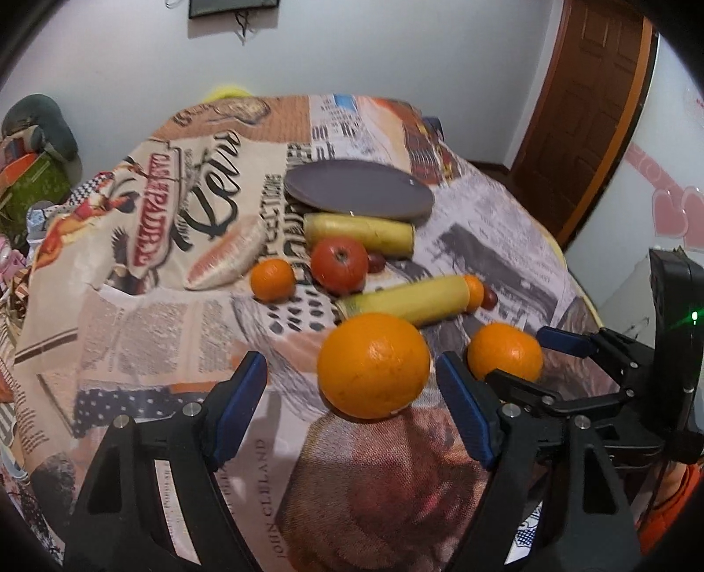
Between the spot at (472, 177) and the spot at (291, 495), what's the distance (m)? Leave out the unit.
0.508
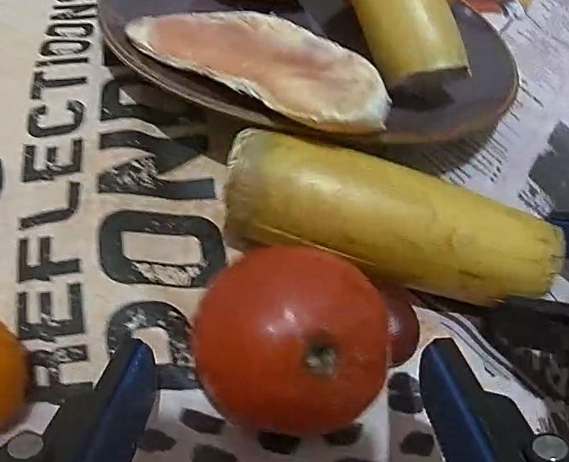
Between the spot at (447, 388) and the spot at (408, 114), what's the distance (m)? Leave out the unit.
0.121
